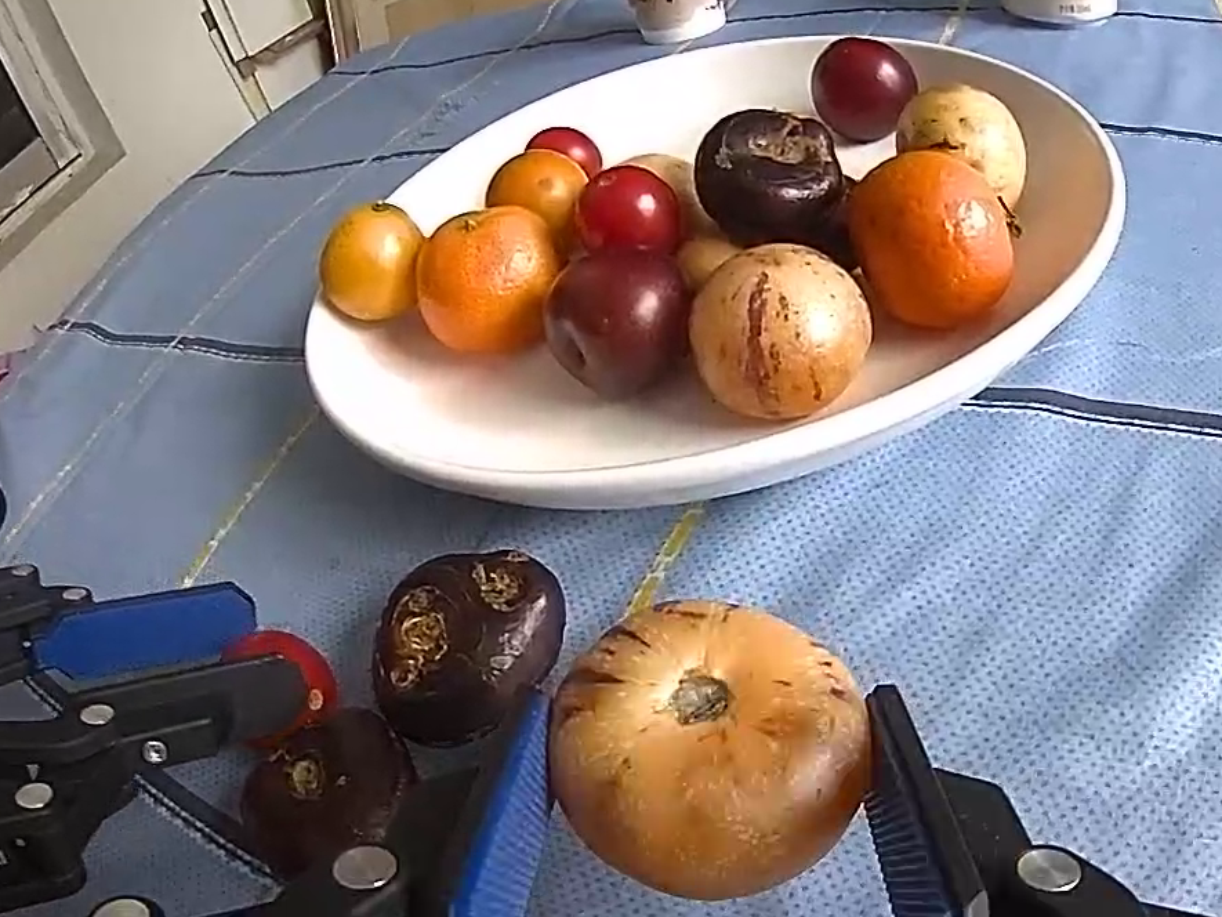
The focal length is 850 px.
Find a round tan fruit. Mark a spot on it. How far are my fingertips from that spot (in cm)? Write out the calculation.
Where the fingertips would meet: pixel (718, 727), depth ~ 12.9 cm
Round tan fruit: pixel (778, 321), depth ~ 18.6 cm
Forward = object depth - fingertip depth = 18.6 - 12.9 = 5.7 cm
Right of the fingertips ~ 1.4 cm
Down from the fingertips ~ -7.5 cm
Distance = sqrt(forward**2 + right**2 + down**2) = sqrt(5.7**2 + 1.4**2 + (-7.5)**2) = 9.5 cm
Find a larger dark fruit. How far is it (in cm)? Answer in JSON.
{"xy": [471, 633], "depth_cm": 17.0}
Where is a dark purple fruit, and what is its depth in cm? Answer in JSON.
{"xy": [326, 794], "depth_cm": 15.3}
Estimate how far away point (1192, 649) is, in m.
0.149
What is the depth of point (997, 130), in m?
0.216
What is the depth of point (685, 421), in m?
0.215
